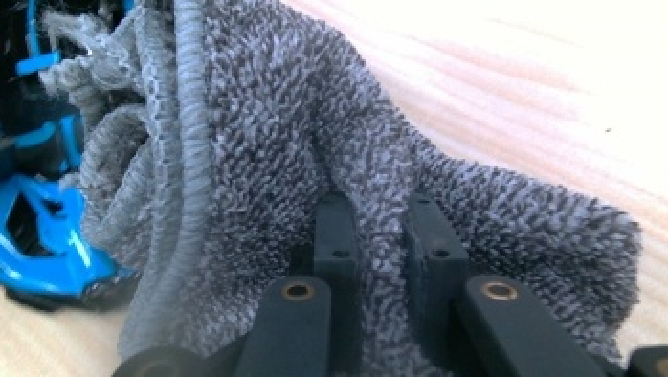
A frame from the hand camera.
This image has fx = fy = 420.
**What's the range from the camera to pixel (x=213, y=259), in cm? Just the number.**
8.4

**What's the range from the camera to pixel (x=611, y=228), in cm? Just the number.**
7.6

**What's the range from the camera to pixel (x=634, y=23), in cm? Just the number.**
15.3

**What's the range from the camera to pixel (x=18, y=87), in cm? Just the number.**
12.0

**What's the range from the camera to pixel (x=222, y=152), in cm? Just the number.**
7.9

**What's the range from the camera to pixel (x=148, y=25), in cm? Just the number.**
7.7

